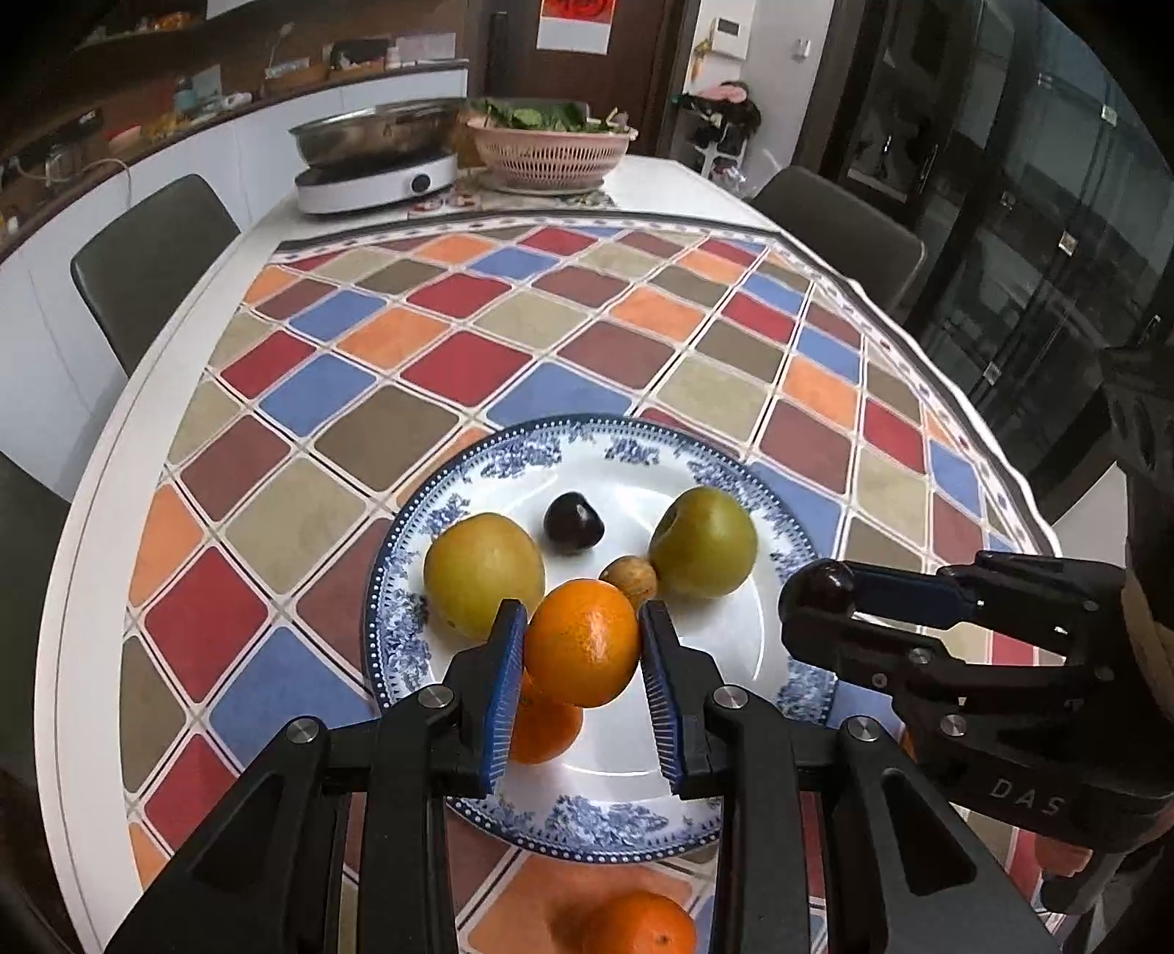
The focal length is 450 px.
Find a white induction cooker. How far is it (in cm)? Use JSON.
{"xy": [367, 188], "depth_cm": 42.6}
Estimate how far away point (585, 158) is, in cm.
46.8
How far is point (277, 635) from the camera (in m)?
0.170
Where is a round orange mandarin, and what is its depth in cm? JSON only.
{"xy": [584, 639], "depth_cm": 10.3}
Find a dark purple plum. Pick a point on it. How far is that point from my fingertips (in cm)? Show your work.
Where the fingertips would meet: at (581, 616), depth: about 13.1 cm
Dark purple plum: at (573, 523), depth: about 20.0 cm
Ahead = object depth - fingertip depth = 20.0 - 13.1 = 6.9 cm
Right of the fingertips: about -0.4 cm
Down from the fingertips: about -2.4 cm
Distance = sqrt(ahead^2 + right^2 + down^2) = sqrt(6.9^2 + (-0.4)^2 + (-2.4)^2) = 7.3 cm
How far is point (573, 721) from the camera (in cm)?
14.7
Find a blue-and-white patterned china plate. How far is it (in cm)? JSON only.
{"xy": [514, 448], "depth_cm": 23.3}
